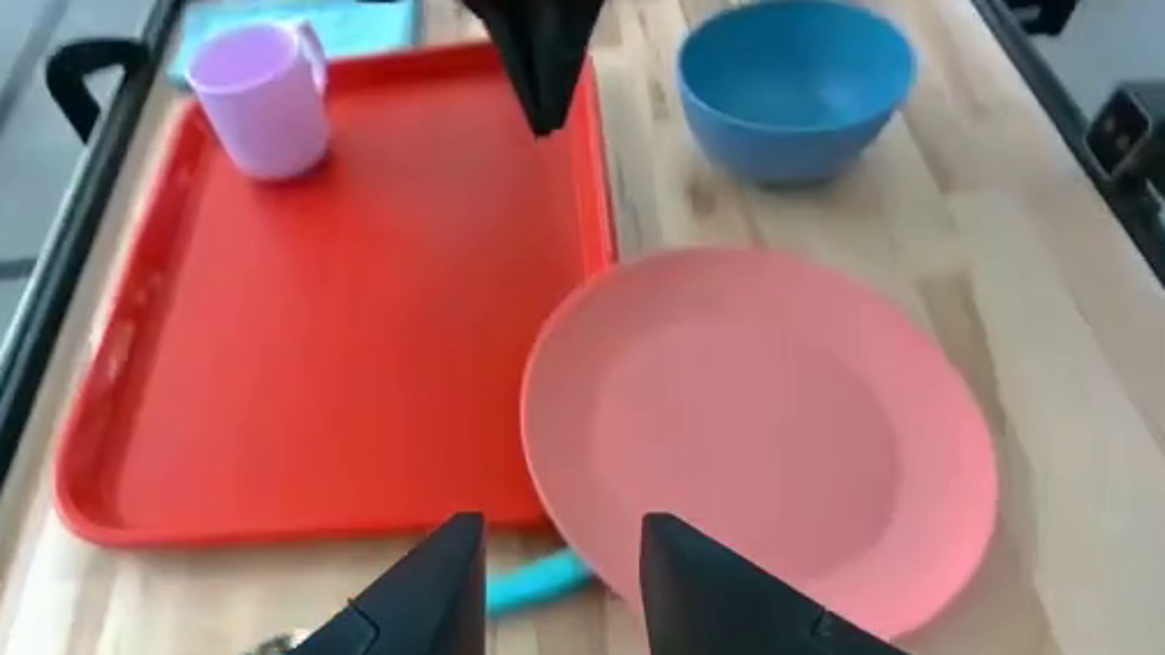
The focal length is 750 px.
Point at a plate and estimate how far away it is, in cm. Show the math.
Position in the image: (744, 401)
Edge pixels: (523, 410), (995, 463)
Apparent size = √((995 - 523)² + (463 - 410)²) = 475 px
Real size ≈ 25.2 cm
Depth = focal length × real size / apparent size = 750 × 25.2 / 475 = 39.8 cm
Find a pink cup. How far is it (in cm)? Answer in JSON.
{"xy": [255, 72], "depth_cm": 56.2}
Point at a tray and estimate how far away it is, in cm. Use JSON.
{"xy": [297, 408], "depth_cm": 47.4}
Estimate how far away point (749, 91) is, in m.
0.548
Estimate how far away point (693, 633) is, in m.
0.088
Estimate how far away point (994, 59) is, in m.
0.567
